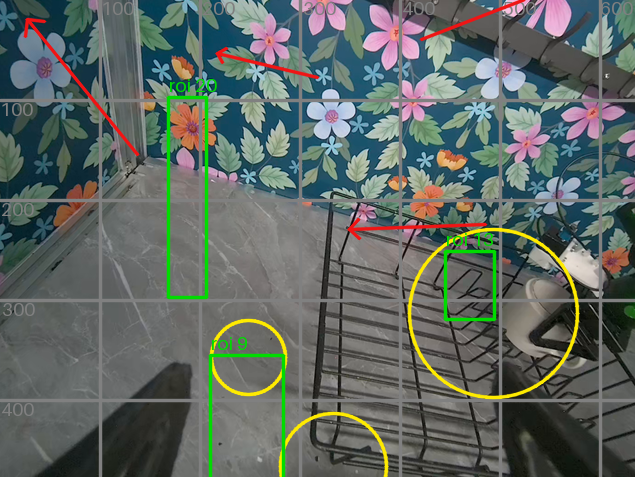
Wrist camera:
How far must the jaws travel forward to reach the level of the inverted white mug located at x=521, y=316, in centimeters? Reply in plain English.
For the fingertips to be even with the inverted white mug located at x=521, y=316, the arm must advance 25.0 centimetres.
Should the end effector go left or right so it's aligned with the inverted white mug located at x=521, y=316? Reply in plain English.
For alignment with the inverted white mug located at x=521, y=316, the direction of travel is right.
